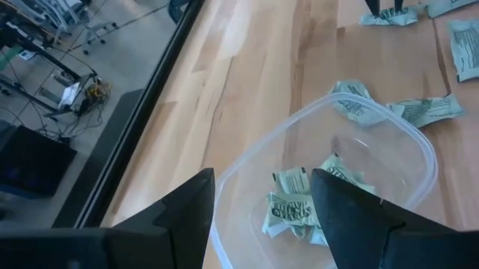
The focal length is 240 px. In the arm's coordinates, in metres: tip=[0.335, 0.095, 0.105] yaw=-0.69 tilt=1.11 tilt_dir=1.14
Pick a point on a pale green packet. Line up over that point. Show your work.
Pale green packet: pixel (403, 18)
Going straight down, the gripper lands at: (313, 237)
Offset right in the image: about 0.129 m
Offset up in the image: about 0.191 m
Image right, in the arm's axes = (cos(yaw), sin(yaw)) = (cos(-0.69), sin(-0.69)) = (0.771, -0.637)
Image up, in the arm's axes = (-sin(yaw), cos(yaw)) = (0.637, 0.771)
Move = offset right * image right + offset up * image up = 0.129 * (0.771, -0.637) + 0.191 * (0.637, 0.771) = (0.221, 0.065) m
Target = tip + move = (0.335, 0.095) + (0.221, 0.065) = (0.556, 0.160) m
Distance to move = sqrt(0.221^2 + 0.065^2) = 0.230 m
Already lined up (within 0.02 m)? 0.230 >= 0.02, so no
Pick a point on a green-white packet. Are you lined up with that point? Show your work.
Green-white packet: pixel (462, 28)
Going straight down, the gripper lands at: (313, 237)
Offset right in the image: about 0.153 m
Offset up in the image: about 0.141 m
Image right, in the arm's axes = (cos(yaw), sin(yaw)) = (cos(-0.69), sin(-0.69)) = (0.771, -0.637)
Image up, in the arm's axes = (-sin(yaw), cos(yaw)) = (0.637, 0.771)
Move = offset right * image right + offset up * image up = 0.153 * (0.771, -0.637) + 0.141 * (0.637, 0.771) = (0.208, 0.011) m
Target = tip + move = (0.335, 0.095) + (0.208, 0.011) = (0.543, 0.106) m
Distance to move = sqrt(0.208^2 + 0.011^2) = 0.208 m
Lined up (within 0.02 m)? 0.208 >= 0.02, so no
